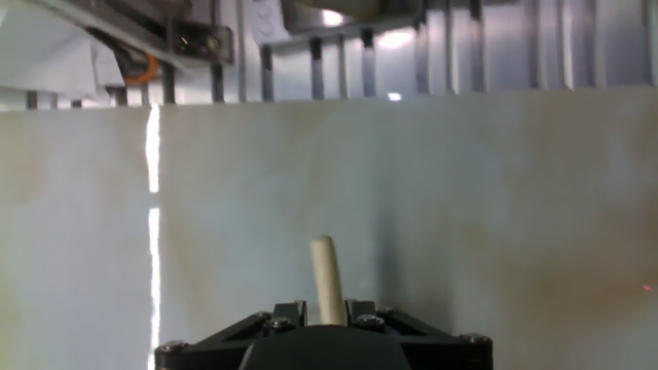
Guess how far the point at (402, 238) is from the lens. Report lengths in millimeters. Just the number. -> 338
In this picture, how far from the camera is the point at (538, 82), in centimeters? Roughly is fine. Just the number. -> 33
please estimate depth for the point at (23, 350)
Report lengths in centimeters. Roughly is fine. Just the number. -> 37
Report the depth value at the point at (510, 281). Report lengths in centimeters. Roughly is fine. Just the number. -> 33
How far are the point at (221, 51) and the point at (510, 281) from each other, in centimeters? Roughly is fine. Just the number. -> 27
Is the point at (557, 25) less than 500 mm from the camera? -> yep
